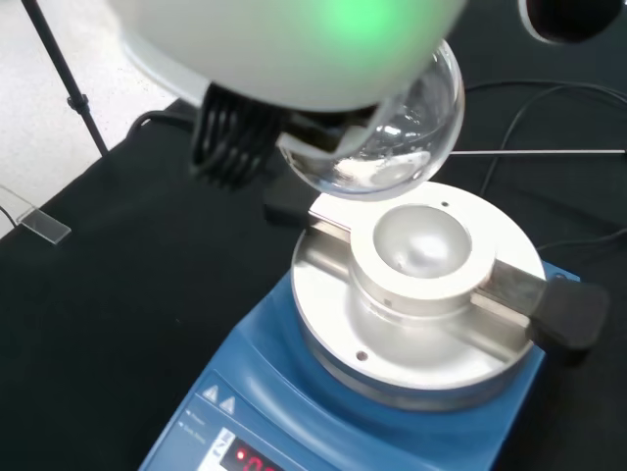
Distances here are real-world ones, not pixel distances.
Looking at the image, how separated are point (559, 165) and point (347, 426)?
12.85 inches

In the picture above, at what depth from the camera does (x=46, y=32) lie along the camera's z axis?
945 mm

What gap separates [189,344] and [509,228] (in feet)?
0.750

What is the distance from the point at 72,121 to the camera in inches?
69.10

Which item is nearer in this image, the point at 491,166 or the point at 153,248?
the point at 153,248

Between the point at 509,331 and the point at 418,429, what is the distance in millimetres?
70

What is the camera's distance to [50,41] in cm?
95.5

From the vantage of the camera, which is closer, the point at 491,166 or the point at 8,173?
the point at 491,166

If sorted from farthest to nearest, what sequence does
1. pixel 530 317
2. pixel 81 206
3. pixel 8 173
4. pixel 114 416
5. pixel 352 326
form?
1. pixel 8 173
2. pixel 81 206
3. pixel 114 416
4. pixel 352 326
5. pixel 530 317

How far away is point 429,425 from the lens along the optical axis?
1.047 feet

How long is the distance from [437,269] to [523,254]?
57 millimetres

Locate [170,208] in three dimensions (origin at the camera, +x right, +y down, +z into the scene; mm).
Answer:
(-122, -23, 505)

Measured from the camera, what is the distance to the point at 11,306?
0.449m

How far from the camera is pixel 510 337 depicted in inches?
12.28

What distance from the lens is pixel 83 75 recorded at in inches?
70.54

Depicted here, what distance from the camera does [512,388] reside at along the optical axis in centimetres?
33.1

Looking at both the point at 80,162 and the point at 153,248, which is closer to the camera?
the point at 153,248

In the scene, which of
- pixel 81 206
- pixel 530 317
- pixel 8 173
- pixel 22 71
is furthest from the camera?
pixel 22 71

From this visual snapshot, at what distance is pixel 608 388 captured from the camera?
15.35 inches

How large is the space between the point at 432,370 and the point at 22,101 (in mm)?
1851

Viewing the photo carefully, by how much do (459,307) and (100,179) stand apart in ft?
1.165

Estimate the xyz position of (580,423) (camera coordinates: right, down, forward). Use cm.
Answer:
(16.4, 11.6, 37.6)

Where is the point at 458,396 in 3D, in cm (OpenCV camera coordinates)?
(7.3, 8.2, 30.8)
